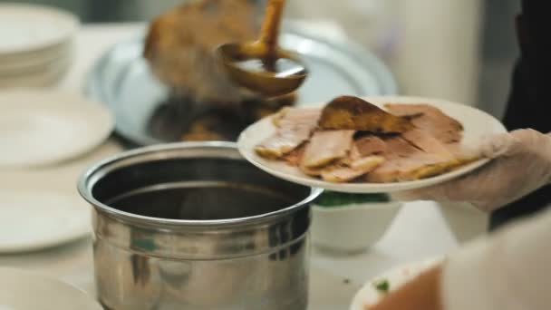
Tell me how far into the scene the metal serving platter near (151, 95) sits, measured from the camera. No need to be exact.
2.0 m
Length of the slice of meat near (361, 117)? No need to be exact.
0.1 m
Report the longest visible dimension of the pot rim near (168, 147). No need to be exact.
0.2 m
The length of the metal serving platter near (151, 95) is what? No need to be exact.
0.4 m
